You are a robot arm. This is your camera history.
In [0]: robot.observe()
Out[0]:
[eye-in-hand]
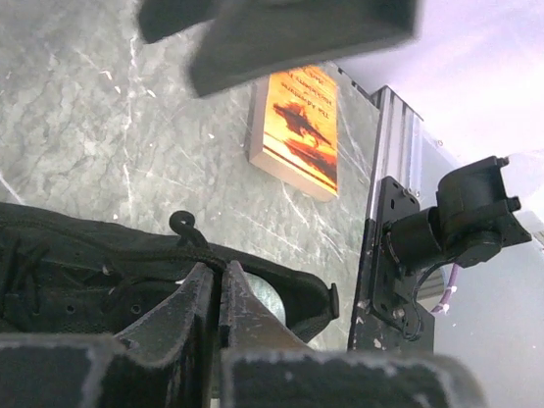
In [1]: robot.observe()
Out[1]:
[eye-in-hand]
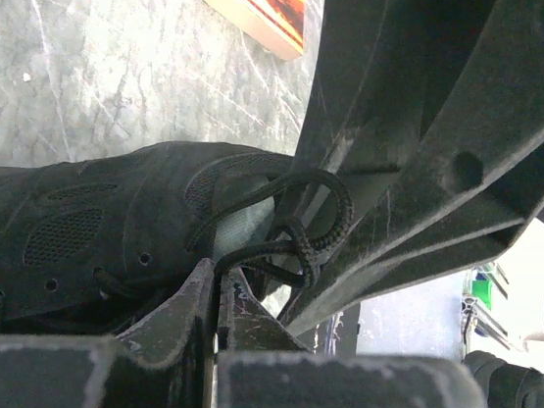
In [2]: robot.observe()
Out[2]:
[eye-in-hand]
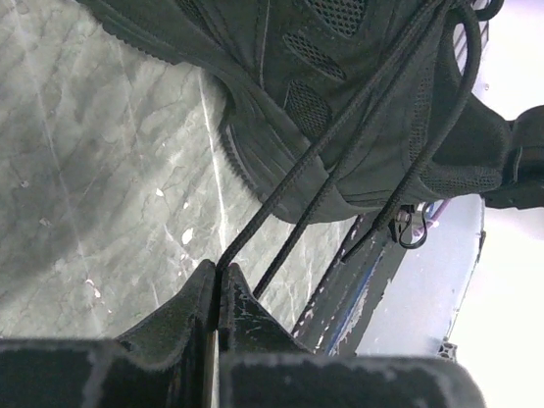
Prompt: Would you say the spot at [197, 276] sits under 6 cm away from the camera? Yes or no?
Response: no

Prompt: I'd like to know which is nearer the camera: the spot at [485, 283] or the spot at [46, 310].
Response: the spot at [46, 310]

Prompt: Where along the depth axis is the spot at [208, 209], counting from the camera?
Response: 21.1 cm

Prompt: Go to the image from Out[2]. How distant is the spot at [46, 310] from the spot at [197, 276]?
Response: 6.8 cm

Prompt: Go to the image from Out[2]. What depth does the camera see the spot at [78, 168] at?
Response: 15.0 cm

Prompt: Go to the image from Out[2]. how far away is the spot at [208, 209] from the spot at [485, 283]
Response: 100.5 cm

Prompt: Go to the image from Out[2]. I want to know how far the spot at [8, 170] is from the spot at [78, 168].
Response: 2.5 cm

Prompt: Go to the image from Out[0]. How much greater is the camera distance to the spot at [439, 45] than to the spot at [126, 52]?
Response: 24.8 cm

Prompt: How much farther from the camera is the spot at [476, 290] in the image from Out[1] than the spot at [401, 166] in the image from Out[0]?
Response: 23.5 cm

